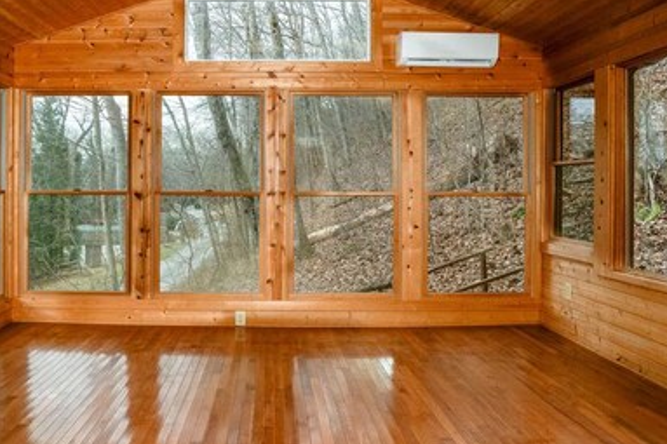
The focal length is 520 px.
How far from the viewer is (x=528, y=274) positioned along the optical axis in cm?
544

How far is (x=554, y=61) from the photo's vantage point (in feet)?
16.7

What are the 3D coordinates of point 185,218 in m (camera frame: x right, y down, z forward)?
(-1.48, -0.04, 5.04)

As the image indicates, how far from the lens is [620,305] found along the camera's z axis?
434cm

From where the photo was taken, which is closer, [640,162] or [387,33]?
[640,162]

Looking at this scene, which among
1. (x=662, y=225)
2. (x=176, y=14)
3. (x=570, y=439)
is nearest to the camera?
(x=570, y=439)

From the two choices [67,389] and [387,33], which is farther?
[387,33]

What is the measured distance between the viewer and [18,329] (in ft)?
15.4

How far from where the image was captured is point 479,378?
396 cm

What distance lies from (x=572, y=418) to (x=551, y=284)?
2116 millimetres

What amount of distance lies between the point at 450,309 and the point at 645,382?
66.0 inches

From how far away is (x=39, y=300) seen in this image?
492 centimetres

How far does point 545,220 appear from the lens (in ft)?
17.5

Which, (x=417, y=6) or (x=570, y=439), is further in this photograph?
(x=417, y=6)

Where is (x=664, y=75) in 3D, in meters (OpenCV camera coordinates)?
(2.34, -1.06, 3.94)

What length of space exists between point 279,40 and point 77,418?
363 centimetres

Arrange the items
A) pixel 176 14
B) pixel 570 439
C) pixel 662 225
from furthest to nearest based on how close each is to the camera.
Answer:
pixel 176 14, pixel 662 225, pixel 570 439

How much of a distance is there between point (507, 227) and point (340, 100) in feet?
6.84

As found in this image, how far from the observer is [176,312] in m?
5.01

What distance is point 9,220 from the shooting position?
4808 mm

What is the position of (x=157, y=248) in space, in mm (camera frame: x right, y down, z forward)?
(-1740, 251, 5006)

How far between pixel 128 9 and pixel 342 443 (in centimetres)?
426

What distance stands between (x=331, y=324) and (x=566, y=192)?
254cm
